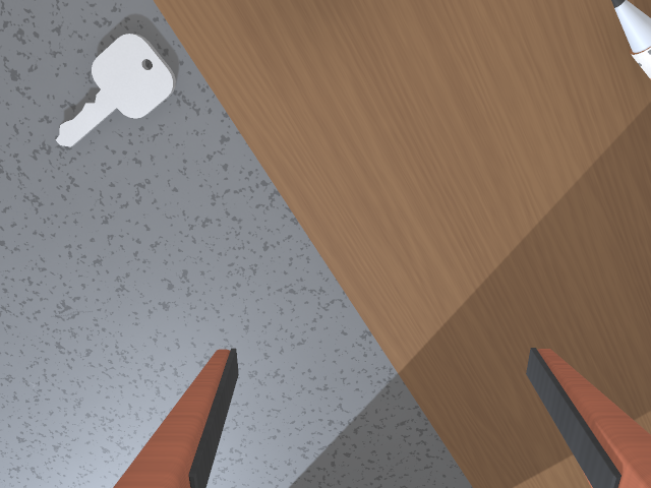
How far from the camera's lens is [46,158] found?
0.665ft

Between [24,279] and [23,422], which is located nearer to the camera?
[24,279]

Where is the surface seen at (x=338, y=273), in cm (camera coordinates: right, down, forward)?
(0.6, 1.4, 22.2)

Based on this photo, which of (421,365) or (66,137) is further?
(421,365)

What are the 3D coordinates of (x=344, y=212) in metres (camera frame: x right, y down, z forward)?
(0.008, -0.013, 0.210)

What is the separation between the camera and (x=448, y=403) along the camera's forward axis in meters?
0.251

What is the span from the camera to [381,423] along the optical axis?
0.847 ft

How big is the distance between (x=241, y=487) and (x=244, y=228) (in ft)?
0.528

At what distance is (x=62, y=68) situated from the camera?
188 millimetres

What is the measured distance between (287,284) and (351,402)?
7.6 cm

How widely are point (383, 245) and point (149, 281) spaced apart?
0.109 metres

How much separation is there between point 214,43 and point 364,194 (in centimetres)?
8.3

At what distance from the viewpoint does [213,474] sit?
0.275m

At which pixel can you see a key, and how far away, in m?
(122,85), 0.187 m

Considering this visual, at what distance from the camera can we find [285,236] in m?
0.215

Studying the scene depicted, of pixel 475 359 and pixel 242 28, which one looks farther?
pixel 475 359

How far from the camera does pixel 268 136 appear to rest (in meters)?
0.197

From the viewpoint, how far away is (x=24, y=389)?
0.829 feet
